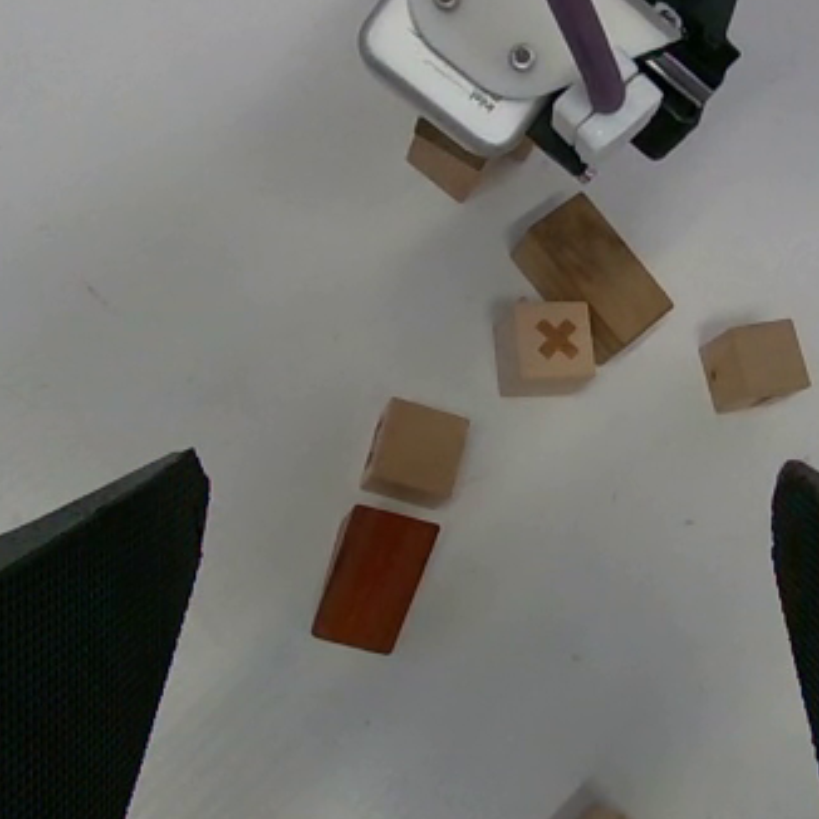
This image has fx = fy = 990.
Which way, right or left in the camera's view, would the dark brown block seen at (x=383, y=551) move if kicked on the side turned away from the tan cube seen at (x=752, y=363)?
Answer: right
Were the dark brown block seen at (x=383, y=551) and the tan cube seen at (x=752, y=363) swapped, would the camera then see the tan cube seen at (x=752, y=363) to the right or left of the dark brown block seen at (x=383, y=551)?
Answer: left
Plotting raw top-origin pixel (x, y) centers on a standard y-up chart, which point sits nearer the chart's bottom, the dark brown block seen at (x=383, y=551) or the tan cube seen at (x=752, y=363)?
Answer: the tan cube
